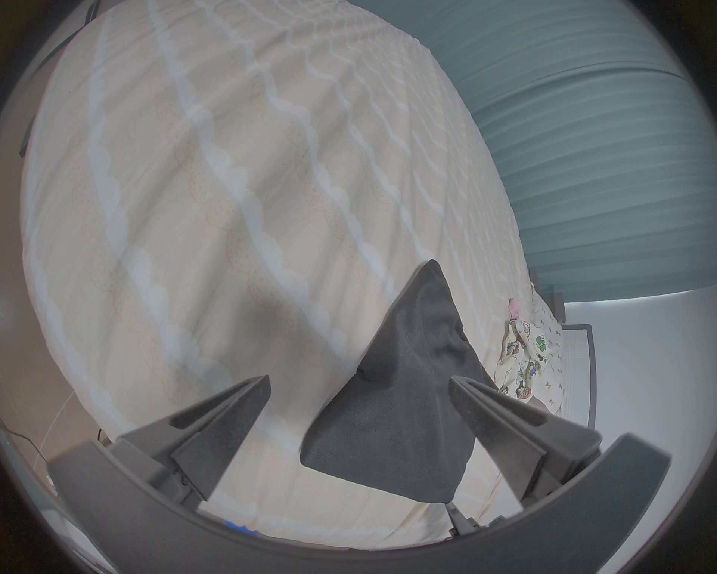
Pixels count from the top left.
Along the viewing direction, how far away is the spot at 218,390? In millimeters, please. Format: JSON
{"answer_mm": 90}
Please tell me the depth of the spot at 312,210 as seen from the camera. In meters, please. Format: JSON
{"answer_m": 0.139}
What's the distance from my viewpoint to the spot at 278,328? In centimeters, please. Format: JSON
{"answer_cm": 11.8}
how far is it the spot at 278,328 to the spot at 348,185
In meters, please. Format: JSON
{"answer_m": 0.134}
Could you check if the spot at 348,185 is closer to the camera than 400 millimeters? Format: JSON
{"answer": true}
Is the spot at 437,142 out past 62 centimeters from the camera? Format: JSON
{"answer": false}
